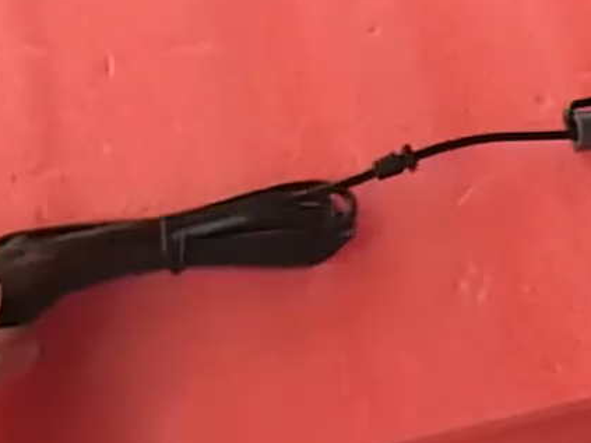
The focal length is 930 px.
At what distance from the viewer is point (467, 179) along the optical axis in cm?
40.4

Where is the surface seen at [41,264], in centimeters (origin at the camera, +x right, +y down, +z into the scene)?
(-9.8, 1.7, 36.9)

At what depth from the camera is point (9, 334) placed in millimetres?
359

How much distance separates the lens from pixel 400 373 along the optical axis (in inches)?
14.74

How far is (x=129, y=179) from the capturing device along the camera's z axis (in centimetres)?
40.8

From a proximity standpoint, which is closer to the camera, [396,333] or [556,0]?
[396,333]

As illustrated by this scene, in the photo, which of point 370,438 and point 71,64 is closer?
point 370,438

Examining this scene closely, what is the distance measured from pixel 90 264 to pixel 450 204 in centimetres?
15.2

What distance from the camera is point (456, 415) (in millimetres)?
371

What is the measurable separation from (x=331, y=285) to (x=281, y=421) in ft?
0.192

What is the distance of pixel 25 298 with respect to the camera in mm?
364

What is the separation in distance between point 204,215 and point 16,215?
0.083 m

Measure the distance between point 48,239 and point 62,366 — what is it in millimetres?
50

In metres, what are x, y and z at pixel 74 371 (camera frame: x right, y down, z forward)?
(-0.084, 0.058, 0.364)

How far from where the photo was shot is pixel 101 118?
41.9cm

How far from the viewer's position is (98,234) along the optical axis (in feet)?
1.229

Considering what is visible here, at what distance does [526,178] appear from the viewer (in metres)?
0.403

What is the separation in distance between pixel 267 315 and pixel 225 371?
0.028 metres

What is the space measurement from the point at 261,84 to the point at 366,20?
60 mm

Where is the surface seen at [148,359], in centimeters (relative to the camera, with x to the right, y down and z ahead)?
(-5.7, 5.4, 36.8)

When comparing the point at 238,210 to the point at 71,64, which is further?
the point at 71,64
